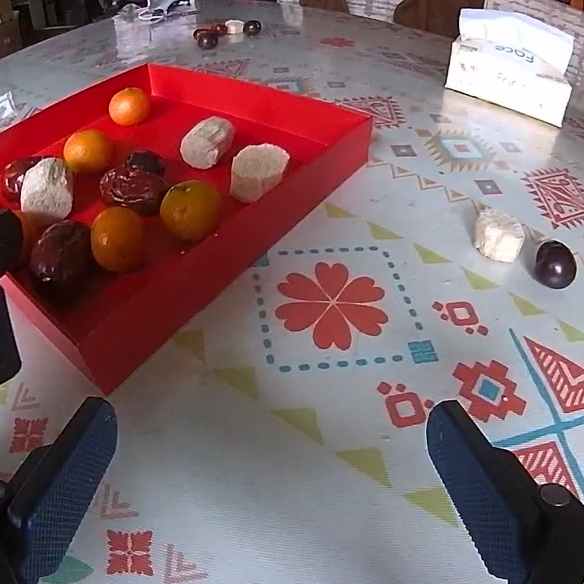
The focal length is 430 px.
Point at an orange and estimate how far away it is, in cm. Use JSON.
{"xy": [189, 209], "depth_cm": 20.8}
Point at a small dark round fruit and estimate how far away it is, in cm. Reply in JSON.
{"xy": [150, 161], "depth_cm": 25.4}
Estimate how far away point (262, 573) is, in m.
0.120
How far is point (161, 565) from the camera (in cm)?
12.0
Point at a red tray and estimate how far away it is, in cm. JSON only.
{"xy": [111, 330], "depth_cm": 15.0}
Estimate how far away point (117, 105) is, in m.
0.314
